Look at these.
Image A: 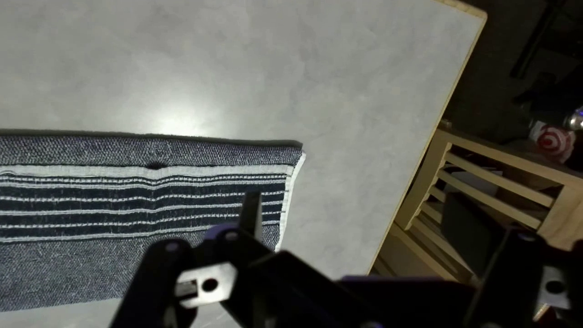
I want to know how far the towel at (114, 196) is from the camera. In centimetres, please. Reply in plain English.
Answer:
Roughly 42.0 cm from the viewpoint.
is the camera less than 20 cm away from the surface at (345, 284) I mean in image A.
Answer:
yes
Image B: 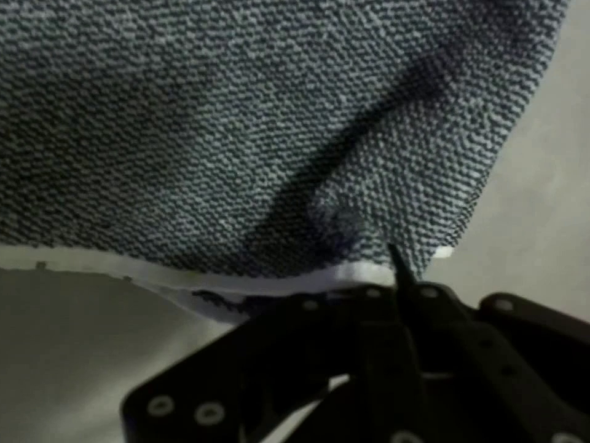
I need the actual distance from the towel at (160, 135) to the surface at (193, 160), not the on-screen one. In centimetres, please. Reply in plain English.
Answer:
I get 1.5 cm.
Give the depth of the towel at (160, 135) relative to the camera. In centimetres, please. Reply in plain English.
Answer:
That's 16.8 cm.
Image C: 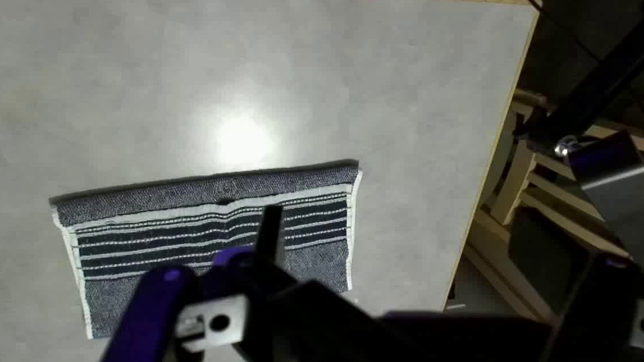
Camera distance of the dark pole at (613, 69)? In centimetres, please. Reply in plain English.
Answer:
Depth: 36.0 cm.
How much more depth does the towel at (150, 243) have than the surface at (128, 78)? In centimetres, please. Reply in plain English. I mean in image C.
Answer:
By about 10.2 cm.
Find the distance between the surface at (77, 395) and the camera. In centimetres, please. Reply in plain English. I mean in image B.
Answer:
24.6 cm, roughly.
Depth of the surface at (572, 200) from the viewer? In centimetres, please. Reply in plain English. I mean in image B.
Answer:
28.9 cm.
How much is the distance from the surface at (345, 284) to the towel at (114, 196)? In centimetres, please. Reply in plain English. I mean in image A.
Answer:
The distance is about 40.3 cm.
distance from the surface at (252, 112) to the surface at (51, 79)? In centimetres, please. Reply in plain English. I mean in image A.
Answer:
About 22.3 cm.
